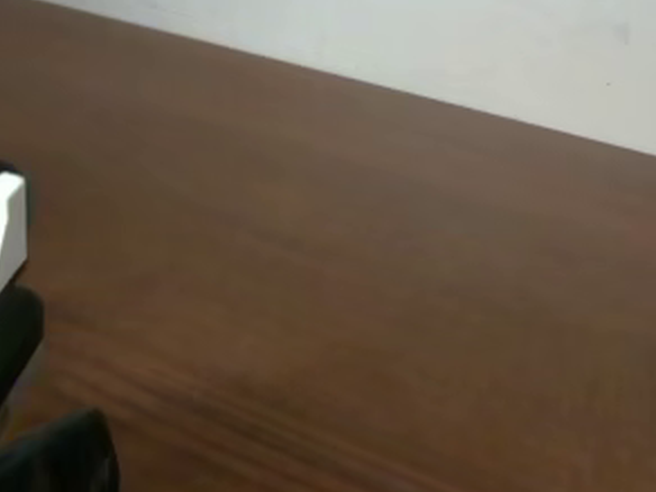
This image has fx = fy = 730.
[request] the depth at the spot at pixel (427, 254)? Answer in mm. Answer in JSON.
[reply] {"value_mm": 445}
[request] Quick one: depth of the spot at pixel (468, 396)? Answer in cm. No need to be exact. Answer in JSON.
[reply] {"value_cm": 35}
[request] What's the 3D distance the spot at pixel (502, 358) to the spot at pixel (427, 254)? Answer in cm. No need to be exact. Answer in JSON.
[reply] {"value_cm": 10}
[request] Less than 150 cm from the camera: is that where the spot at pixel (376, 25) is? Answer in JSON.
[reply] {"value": true}
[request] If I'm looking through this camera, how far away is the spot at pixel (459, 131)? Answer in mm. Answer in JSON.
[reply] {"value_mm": 598}
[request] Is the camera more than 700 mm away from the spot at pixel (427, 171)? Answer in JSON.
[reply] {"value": false}
